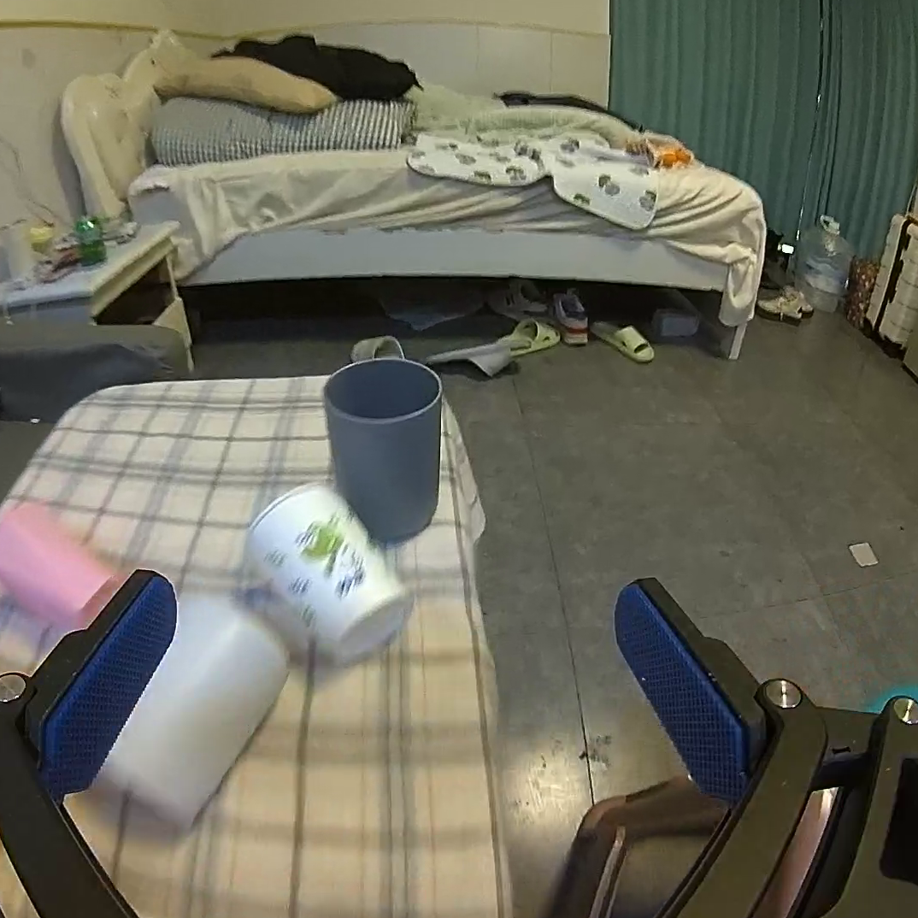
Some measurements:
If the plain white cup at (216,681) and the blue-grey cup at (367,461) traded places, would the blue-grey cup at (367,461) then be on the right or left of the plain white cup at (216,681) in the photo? Left.
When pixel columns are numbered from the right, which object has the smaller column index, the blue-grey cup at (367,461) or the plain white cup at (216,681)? The blue-grey cup.
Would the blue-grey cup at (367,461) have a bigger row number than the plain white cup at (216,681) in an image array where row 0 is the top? No.
